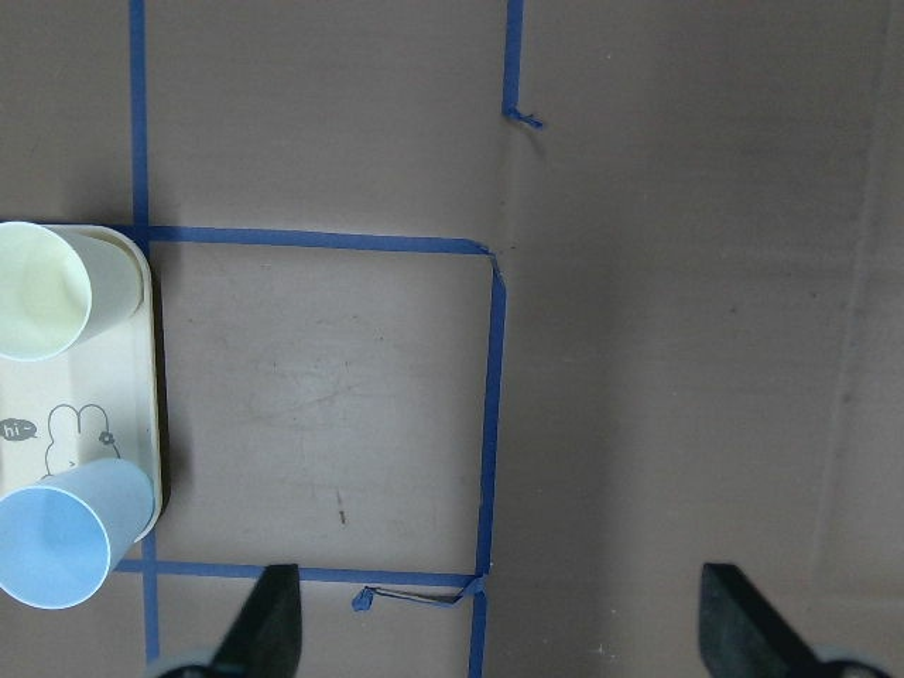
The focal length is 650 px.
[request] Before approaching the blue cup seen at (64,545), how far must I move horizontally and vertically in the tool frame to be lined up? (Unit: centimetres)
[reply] 27.3cm left, 10.8cm down
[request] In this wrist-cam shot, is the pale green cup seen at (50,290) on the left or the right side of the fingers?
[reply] left
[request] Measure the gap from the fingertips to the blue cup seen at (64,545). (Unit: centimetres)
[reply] approximately 39.2cm
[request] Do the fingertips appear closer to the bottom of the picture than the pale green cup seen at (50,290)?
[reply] yes
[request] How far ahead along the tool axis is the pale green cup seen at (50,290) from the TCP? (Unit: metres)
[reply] approximately 0.288m
